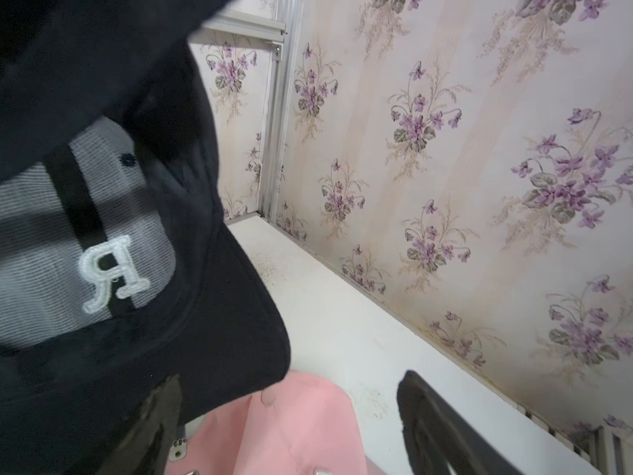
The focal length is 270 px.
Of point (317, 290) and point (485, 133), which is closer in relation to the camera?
point (485, 133)

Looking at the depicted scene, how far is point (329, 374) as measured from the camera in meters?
0.40

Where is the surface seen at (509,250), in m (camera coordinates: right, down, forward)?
(0.300, 0.019, 0.452)

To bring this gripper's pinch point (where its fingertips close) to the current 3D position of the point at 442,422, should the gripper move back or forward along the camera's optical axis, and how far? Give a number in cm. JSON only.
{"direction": "back", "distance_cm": 2.1}

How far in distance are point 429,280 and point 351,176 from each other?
0.25 meters

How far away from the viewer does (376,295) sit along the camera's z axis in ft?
2.08

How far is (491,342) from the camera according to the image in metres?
0.51

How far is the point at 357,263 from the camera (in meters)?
0.64

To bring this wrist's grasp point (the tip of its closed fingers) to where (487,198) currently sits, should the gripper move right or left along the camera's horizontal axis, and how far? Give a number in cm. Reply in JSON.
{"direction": "right", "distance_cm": 27.6}

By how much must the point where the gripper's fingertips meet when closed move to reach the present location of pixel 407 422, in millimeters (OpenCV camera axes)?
(39, 8, -2)

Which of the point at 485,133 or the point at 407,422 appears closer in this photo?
the point at 407,422

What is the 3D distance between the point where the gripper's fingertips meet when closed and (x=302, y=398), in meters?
0.22

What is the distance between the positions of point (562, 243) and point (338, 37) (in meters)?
0.48

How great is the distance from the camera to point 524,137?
1.314ft

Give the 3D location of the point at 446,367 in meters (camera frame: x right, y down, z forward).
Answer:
(0.209, 0.198, 0.460)

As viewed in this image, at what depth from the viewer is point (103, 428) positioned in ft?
0.47

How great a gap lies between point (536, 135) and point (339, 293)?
37.5cm

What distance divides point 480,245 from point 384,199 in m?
0.18

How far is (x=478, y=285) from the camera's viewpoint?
1.620 ft

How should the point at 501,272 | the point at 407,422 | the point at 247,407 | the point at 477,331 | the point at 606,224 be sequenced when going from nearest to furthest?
the point at 407,422, the point at 247,407, the point at 606,224, the point at 501,272, the point at 477,331

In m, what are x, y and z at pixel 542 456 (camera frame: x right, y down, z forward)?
(0.294, 0.269, 0.384)

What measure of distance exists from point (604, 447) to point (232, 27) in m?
0.83

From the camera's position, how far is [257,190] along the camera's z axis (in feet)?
2.39

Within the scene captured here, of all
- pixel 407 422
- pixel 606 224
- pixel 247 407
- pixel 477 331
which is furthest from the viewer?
pixel 477 331

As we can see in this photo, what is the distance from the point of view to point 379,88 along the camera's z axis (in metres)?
0.49

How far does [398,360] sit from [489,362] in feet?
0.64

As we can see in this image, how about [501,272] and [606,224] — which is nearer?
[606,224]
